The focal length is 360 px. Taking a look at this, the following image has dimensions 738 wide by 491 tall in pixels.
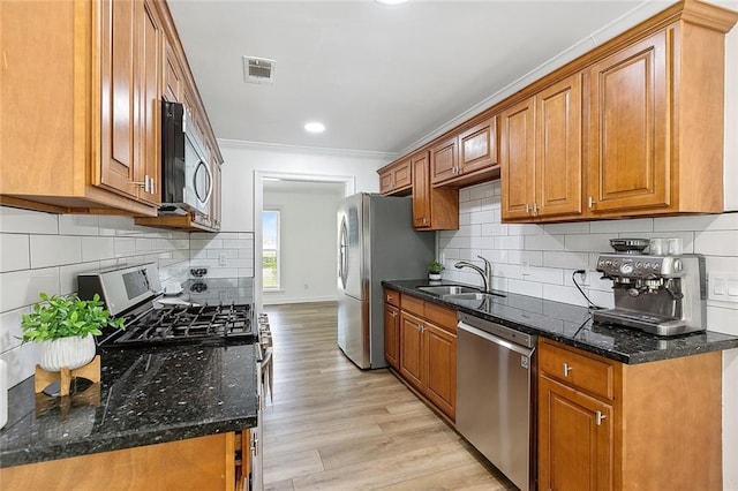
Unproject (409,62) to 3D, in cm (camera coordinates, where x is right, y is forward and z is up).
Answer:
(26, 231, 117)

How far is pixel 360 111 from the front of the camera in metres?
3.16

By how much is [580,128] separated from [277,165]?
3.24 metres

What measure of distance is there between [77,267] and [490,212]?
2.74 m

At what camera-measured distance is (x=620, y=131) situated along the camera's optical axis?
5.46ft

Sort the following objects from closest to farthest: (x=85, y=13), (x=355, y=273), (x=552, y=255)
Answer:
(x=85, y=13)
(x=552, y=255)
(x=355, y=273)

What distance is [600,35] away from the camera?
2002mm

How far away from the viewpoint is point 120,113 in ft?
3.29

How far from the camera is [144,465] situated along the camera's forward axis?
2.96 ft

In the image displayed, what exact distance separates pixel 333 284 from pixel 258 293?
396 centimetres

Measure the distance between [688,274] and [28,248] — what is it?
2.50 metres

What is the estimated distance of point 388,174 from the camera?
168 inches

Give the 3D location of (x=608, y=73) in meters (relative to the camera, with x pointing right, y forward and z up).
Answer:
(1.14, 1.72, 0.82)

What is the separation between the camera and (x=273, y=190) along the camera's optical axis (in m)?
7.51

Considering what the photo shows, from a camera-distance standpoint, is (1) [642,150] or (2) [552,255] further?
(2) [552,255]

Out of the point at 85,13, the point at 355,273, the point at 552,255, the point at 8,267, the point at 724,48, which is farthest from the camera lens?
the point at 355,273

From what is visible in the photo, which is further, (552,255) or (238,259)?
(238,259)

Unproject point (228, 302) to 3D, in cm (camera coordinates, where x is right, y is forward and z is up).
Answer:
(-102, 263, -41)

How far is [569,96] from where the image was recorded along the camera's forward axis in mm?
1919

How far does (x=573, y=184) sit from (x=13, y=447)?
229cm

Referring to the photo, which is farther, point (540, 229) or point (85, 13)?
point (540, 229)

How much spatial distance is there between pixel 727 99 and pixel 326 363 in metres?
3.65

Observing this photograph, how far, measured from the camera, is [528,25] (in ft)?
6.35
